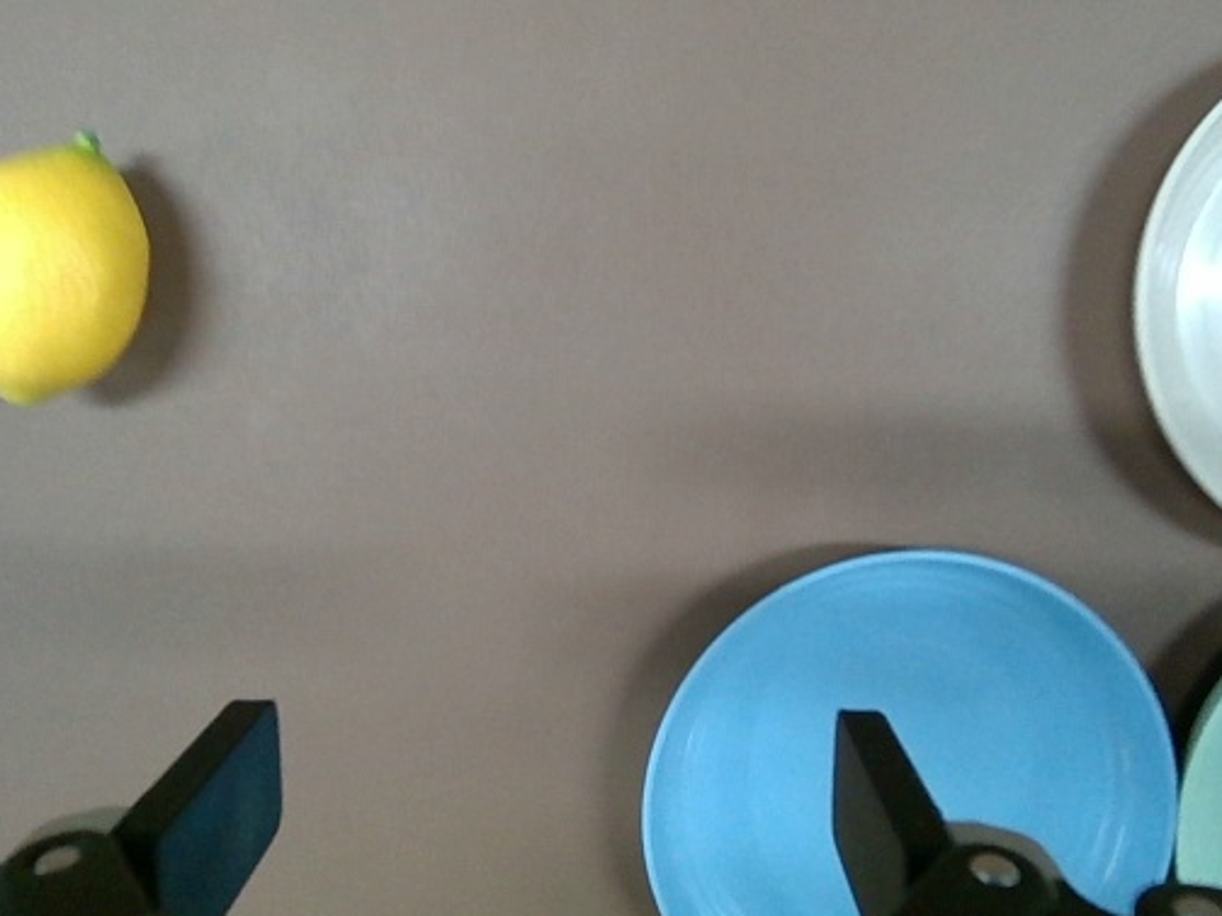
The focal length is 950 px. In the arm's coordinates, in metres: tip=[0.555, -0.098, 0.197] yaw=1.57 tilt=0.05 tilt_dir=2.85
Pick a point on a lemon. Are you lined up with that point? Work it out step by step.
Lemon: at (40, 249)
Spot straight below the gripper: (583, 544)
Error right in the image ≈ -0.166 m
Error up in the image ≈ 0.108 m
Image right, in the arm's axes = (cos(yaw), sin(yaw)) = (cos(1.57), sin(1.57)) = (0.001, 1.000)
Image up, in the arm's axes = (-sin(yaw), cos(yaw)) = (-1.000, 0.001)
Move = error right × image right + error up × image up = -0.166 × (0.001, 1.000) + 0.108 × (-1.000, 0.001) = (-0.108, -0.166) m
Target = tip + move = (0.555, -0.098) + (-0.108, -0.166) = (0.447, -0.264) m
Distance to move = √((-0.108)² + (-0.166)²) = 0.198 m
Lined up (within 0.02 m)? 0.198 ≥ 0.02, so no
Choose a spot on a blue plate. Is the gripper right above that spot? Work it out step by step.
Blue plate: at (1028, 717)
Spot straight below the gripper: (583, 544)
Error right in the image ≈ 0.169 m
Error up in the image ≈ -0.070 m
Image right, in the arm's axes = (cos(yaw), sin(yaw)) = (cos(1.57), sin(1.57)) = (0.001, 1.000)
Image up, in the arm's axes = (-sin(yaw), cos(yaw)) = (-1.000, 0.001)
Move = error right × image right + error up × image up = 0.169 × (0.001, 1.000) + (-0.070) × (-1.000, 0.001) = (0.070, 0.169) m
Target = tip + move = (0.555, -0.098) + (0.070, 0.169) = (0.625, 0.071) m
Distance to move = √(0.070² + 0.169²) = 0.183 m
Lined up (within 0.02 m)? 0.183 ≥ 0.02, so no
